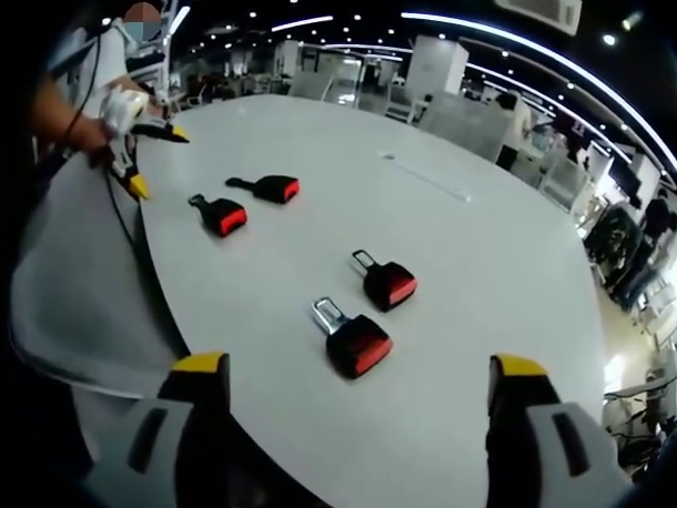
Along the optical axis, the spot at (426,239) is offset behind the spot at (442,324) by 11 cm.
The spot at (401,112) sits 292 cm from the camera.
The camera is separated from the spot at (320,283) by 27 cm.
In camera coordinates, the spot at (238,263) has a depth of 28 cm.
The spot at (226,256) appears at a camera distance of 28 cm.
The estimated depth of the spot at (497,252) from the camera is 36 cm.
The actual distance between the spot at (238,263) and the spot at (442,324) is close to 26 cm.
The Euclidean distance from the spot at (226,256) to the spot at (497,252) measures 45 cm.
